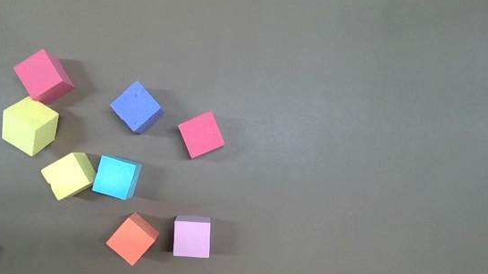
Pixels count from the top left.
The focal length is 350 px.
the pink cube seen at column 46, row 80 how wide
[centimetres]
about 6.8 centimetres
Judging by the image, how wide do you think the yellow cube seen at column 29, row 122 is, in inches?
about 3.6 inches
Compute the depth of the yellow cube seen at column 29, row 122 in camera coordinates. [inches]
about 21.5 inches
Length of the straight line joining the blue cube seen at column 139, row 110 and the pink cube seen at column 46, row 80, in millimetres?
about 161 millimetres
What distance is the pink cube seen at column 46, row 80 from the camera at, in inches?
about 22.0 inches
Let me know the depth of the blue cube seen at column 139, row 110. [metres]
about 0.557 metres
